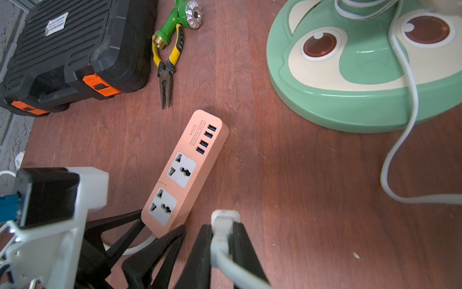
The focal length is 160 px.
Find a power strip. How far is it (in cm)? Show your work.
Position in the image: (167, 208)
Edge pixels: (166, 166), (202, 185)
Size in pixels = √((202 − 166)² + (185 − 166)²) = 41 px
True size ≈ 5.7 cm
Distance from the camera = focal length × true size ÷ size in pixels = 160 × 5.7 ÷ 41 = 22.2 cm
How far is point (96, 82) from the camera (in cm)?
28.9
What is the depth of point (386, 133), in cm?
17.7
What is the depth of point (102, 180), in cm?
14.6
